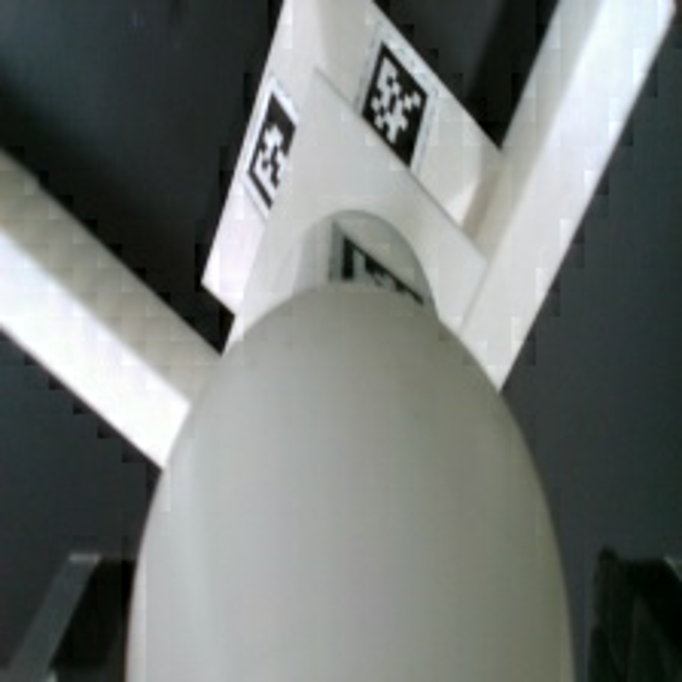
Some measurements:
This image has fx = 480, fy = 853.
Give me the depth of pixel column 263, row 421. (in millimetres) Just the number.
64
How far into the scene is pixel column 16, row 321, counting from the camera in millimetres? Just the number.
168
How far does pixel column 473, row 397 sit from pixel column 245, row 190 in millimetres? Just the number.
129
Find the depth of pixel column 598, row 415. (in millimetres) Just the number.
219
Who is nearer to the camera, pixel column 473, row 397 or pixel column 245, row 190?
pixel column 473, row 397
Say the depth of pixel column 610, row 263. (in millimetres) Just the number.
203
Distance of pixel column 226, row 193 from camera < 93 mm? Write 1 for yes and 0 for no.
0
